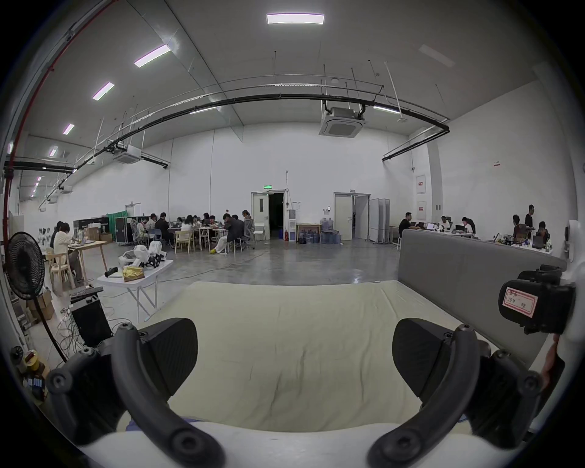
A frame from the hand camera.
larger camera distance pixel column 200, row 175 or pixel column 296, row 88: pixel column 200, row 175
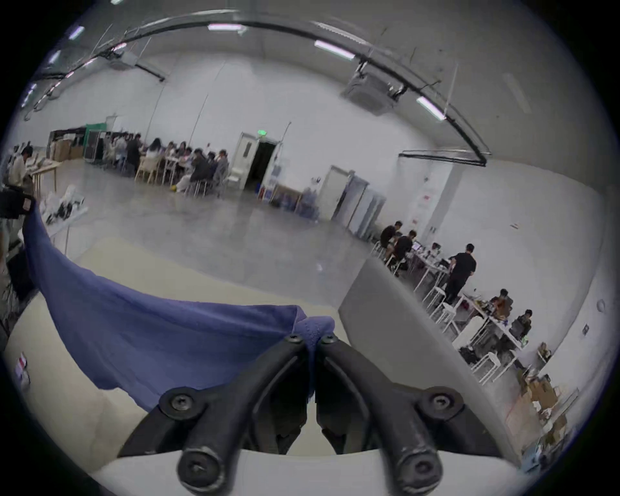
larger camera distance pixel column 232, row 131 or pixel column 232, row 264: pixel column 232, row 131
